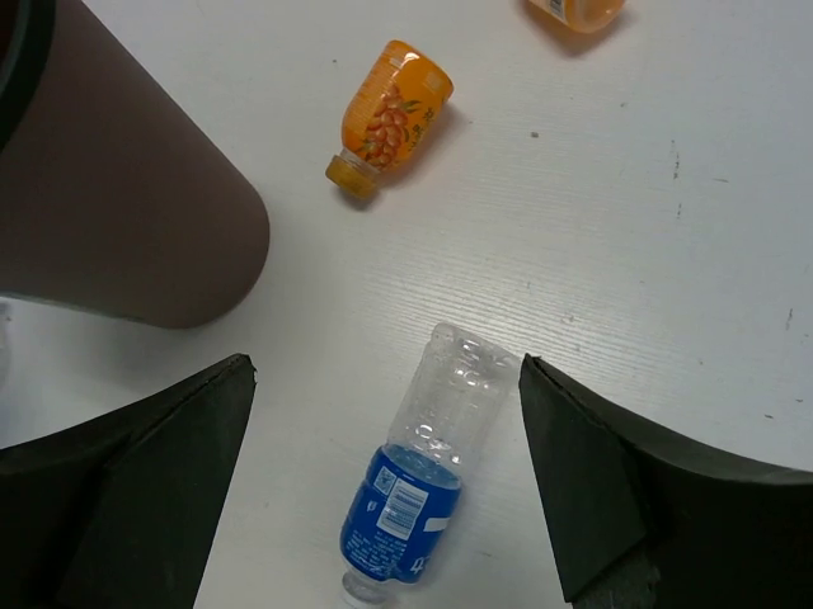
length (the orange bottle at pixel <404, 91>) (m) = 0.116
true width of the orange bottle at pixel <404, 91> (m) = 0.060
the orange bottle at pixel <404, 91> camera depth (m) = 0.372
